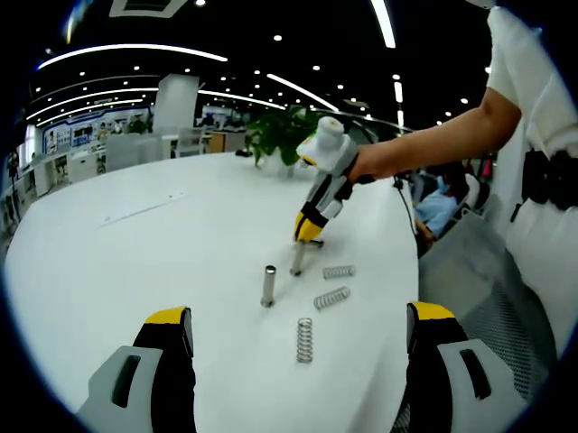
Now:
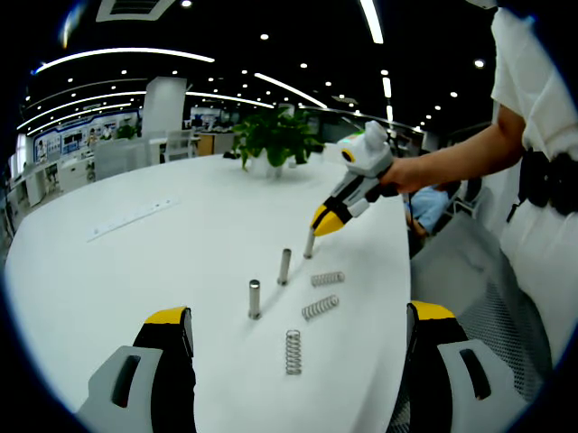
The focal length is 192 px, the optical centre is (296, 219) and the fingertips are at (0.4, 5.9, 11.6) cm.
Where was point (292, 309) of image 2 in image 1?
[304, 299]
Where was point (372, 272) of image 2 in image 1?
[380, 268]
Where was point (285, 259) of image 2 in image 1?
[299, 251]
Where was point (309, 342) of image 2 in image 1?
[320, 331]
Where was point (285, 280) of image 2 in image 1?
[299, 271]
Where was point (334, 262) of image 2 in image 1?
[345, 256]
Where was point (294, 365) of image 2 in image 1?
[305, 353]
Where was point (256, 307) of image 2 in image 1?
[269, 295]
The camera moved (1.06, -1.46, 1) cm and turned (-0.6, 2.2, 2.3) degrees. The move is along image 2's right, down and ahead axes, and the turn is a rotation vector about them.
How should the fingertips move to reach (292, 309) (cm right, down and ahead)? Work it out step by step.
In image 1: (304, 299)
Lens distortion: too large to triangulate
Depth by eye ≈ 23.2 cm
Right of the camera ≈ -0.6 cm
Down from the camera ≈ 11.9 cm
From the fingertips = (right, down, depth) - fingertips = (-0.6, 11.9, 23.2) - (0.4, 5.9, 11.6) = (-1.0, 6.0, 11.6) cm
Would closing now pinch that exact spot? no
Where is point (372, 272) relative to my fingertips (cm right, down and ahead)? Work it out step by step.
In image 1: (380, 268)
Lens distortion: small
With the camera's turn undone = (380, 268) rotated by (0.6, -2.2, -2.3) degrees = (373, 262)
Parallax in y = 262 - 272 = -10 px
Pixels from centre = 262 - 219 = 43 px
Depth = (focal length * move down - pixels from centre * move ahead) / parallax = (192 * (-1.46) - 43 * 1) / (-10) = (-280.32 - 43) / (-10) = -323.32 / (-10) = 32.3 cm
Right of the camera ≈ 14.0 cm
Down from the camera ≈ 9.8 cm
From the fingertips = (right, down, depth) - fingertips = (14.0, 9.8, 32.3) - (0.4, 5.9, 11.6) = (13.6, 3.9, 20.7) cm
Would closing now pinch that exact spot? no
